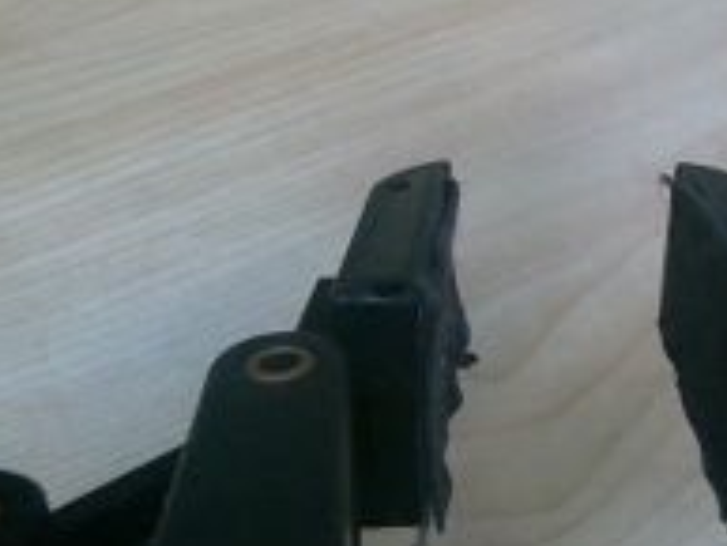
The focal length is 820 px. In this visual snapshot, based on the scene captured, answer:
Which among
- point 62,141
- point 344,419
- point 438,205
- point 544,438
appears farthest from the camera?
point 62,141

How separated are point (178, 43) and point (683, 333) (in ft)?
0.442

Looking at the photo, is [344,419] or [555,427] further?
[555,427]

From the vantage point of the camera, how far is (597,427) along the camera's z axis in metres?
0.150

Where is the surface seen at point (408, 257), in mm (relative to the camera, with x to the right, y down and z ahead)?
(5, -2, 85)

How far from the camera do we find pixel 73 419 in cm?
15.9

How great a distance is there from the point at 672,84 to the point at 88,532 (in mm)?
152

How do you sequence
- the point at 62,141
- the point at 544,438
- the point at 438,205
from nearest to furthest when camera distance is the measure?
the point at 438,205
the point at 544,438
the point at 62,141

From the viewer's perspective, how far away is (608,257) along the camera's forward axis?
16.1cm

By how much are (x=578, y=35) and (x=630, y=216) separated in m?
0.047

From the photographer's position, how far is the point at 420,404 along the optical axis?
0.265ft

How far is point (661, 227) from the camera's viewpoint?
162 mm

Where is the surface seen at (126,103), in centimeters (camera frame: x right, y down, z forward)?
(-5.0, -3.7, 18.2)

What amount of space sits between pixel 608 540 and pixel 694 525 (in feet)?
0.052

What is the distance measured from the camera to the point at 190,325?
163mm

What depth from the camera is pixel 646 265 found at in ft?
0.525

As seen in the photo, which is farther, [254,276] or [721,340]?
[254,276]

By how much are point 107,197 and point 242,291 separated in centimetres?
3.5

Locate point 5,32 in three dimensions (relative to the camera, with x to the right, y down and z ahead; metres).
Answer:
(-0.078, -0.054, 0.191)

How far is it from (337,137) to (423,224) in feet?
0.286

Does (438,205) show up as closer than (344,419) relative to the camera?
No

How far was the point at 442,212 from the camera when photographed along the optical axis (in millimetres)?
98

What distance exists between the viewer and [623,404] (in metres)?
0.151
